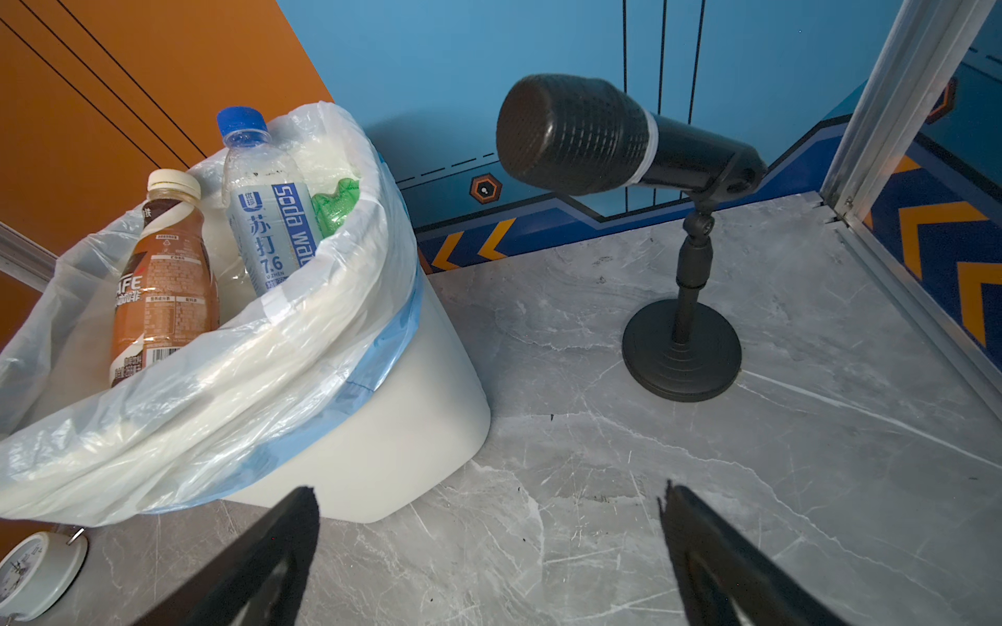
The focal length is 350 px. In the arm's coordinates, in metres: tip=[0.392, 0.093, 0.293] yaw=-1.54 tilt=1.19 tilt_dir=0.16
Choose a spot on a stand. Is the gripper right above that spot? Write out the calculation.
Stand: at (683, 357)
Going straight down, the gripper lands at: (587, 579)
Gap right in the image ≈ 0.131 m
Gap up in the image ≈ 0.168 m
Image right, in the arm's axes = (cos(yaw), sin(yaw)) = (cos(-1.54), sin(-1.54)) = (0.031, -1.000)
Image up, in the arm's axes = (-sin(yaw), cos(yaw)) = (1.000, 0.031)
Move = gap right × image right + gap up × image up = 0.131 × (0.031, -1.000) + 0.168 × (1.000, 0.031) = (0.172, -0.126) m
Target = tip + move = (0.392, 0.093) + (0.172, -0.126) = (0.564, -0.033) m
Length of the move = √(0.172² + (-0.126)²) = 0.213 m
Lined up (within 0.02 m)? 0.213 ≥ 0.02, so no
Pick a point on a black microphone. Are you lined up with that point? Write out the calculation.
Black microphone: at (582, 142)
Going straight down, the gripper lands at: (587, 579)
Gap right in the image ≈ 0.048 m
Gap up in the image ≈ 0.110 m
Image right, in the arm's axes = (cos(yaw), sin(yaw)) = (cos(-1.54), sin(-1.54)) = (0.031, -1.000)
Image up, in the arm's axes = (-sin(yaw), cos(yaw)) = (1.000, 0.031)
Move = gap right × image right + gap up × image up = 0.048 × (0.031, -1.000) + 0.110 × (1.000, 0.031) = (0.111, -0.045) m
Target = tip + move = (0.392, 0.093) + (0.111, -0.045) = (0.503, 0.048) m
Length of the move = √(0.111² + (-0.045)²) = 0.120 m
Lined up (within 0.02 m)? 0.120 ≥ 0.02, so no
